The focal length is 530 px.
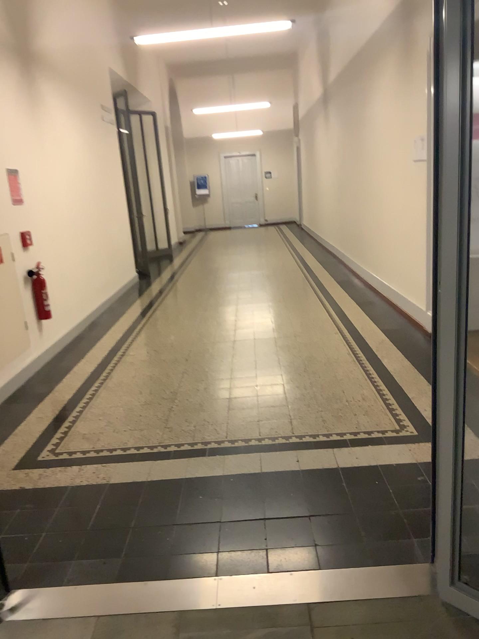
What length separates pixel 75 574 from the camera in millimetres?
2139

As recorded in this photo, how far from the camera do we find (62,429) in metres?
3.48

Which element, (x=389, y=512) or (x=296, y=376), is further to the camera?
(x=296, y=376)

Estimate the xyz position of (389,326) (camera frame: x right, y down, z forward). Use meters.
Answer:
(1.42, 0.14, 4.98)

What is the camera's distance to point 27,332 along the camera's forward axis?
4605mm

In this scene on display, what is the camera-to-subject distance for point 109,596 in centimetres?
199

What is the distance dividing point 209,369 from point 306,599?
2.55 metres

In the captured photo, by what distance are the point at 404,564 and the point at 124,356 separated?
3342 millimetres

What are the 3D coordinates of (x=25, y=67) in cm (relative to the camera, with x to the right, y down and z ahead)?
(-192, -220, 477)

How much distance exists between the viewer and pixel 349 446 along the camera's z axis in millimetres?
2971

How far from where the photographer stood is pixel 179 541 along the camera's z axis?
2281 millimetres

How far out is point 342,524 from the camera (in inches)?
91.0

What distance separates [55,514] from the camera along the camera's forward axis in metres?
2.56

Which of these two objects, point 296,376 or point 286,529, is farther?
point 296,376

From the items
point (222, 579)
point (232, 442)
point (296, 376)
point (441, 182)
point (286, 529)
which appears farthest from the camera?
point (296, 376)

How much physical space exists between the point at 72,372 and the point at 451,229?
12.4 feet

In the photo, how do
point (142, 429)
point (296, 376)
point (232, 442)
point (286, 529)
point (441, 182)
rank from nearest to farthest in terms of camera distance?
1. point (441, 182)
2. point (286, 529)
3. point (232, 442)
4. point (142, 429)
5. point (296, 376)

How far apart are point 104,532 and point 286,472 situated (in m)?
0.95

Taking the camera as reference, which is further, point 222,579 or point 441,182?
point 222,579

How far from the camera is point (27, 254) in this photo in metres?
4.68

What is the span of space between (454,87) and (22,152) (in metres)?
4.18

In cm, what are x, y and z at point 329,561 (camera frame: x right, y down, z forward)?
(36, 98, 208)

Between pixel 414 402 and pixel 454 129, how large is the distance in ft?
7.71
